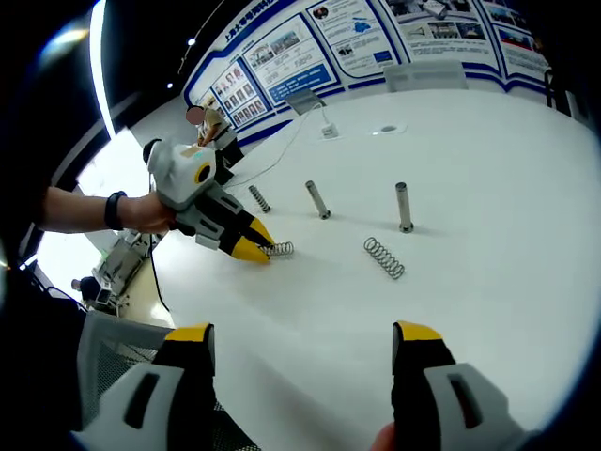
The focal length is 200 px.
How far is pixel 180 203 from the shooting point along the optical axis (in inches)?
7.52

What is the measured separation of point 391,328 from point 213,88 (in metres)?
4.14

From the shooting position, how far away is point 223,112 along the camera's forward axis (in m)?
3.07

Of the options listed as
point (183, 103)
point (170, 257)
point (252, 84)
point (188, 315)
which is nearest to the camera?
point (188, 315)

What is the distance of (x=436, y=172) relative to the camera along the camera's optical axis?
0.24m

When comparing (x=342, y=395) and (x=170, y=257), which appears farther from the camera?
(x=170, y=257)

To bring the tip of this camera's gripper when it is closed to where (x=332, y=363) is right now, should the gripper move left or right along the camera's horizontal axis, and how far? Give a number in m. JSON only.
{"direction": "right", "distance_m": 0.020}

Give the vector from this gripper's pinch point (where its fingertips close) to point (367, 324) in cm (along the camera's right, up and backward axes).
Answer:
(5.0, -1.7, -2.5)

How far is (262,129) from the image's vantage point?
2.99 meters

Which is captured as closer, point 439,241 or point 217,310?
point 439,241

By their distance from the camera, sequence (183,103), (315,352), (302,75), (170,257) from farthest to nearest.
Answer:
1. (183,103)
2. (302,75)
3. (170,257)
4. (315,352)

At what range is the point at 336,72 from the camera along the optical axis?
1.66 m

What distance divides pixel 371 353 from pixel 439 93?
93.1cm

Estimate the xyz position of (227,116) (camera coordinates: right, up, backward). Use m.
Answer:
(-1.475, 2.244, -3.107)

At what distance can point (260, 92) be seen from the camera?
2.37 meters

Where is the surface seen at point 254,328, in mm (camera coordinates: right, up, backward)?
(-55, -106, -196)

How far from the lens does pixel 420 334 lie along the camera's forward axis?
0.08 metres

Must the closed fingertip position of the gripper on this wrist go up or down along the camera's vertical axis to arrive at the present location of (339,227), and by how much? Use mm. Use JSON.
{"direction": "up", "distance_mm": 68}

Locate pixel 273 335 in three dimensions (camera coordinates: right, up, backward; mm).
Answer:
(-31, -105, -181)

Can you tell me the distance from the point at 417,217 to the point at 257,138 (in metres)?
3.61

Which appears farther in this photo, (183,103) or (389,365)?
(183,103)

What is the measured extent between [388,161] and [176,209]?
13.20 inches

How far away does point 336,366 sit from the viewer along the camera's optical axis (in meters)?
0.14

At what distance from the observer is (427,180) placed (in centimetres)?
23.4

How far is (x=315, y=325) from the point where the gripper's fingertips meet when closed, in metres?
0.05

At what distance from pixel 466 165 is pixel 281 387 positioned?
370 millimetres

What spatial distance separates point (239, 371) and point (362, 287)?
0.15 m
